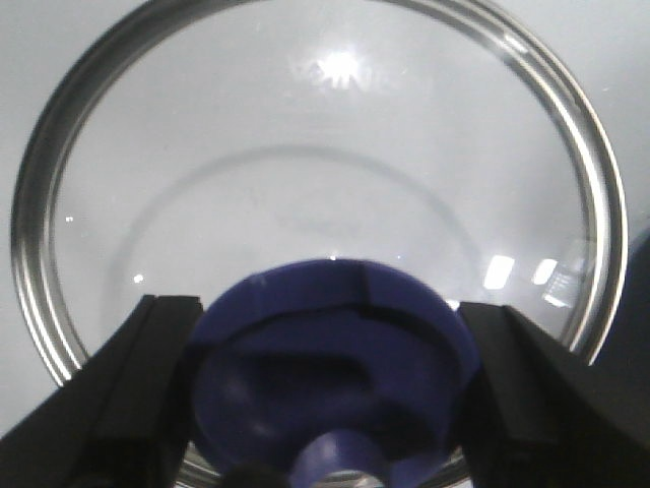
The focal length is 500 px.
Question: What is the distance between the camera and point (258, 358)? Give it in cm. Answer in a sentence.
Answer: Point (258, 358) has a depth from the camera of 8.5cm.

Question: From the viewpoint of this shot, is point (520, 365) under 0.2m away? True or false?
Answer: True.

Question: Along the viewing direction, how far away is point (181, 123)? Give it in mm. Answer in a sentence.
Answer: The range from the camera to point (181, 123) is 200mm.

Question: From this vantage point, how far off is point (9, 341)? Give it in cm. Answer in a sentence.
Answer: In camera coordinates, point (9, 341) has a depth of 21.5cm.

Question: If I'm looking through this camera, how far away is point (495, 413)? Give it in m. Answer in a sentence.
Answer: The distance from the camera to point (495, 413) is 0.082m.

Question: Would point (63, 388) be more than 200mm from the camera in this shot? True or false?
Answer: False.

